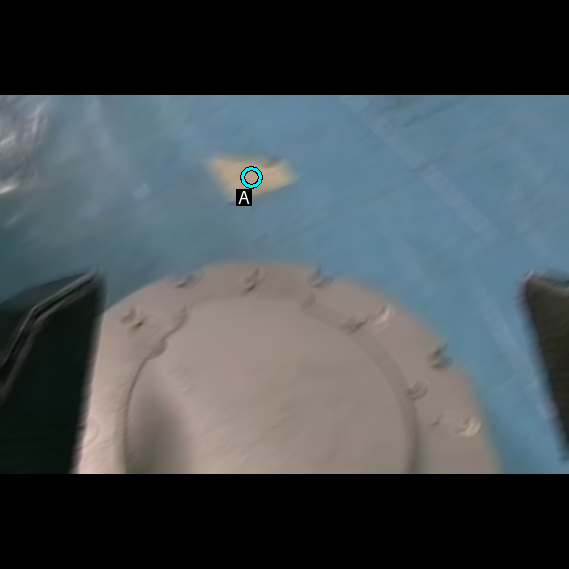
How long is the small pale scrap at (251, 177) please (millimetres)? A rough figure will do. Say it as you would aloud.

twenty-nine millimetres

